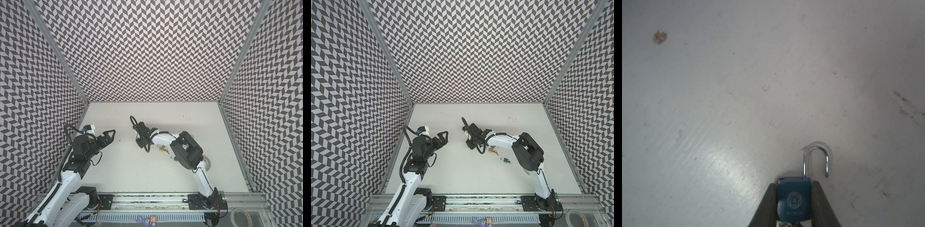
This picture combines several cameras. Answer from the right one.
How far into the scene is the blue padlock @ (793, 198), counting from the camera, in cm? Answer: Approximately 7.2 cm
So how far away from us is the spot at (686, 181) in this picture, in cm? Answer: Approximately 10.4 cm
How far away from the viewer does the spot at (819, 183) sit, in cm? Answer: Approximately 8.3 cm
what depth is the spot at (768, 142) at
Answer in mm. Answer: Approximately 96 mm
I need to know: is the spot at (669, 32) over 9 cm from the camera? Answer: Yep
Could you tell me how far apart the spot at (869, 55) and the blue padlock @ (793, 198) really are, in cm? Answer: Approximately 11.0 cm
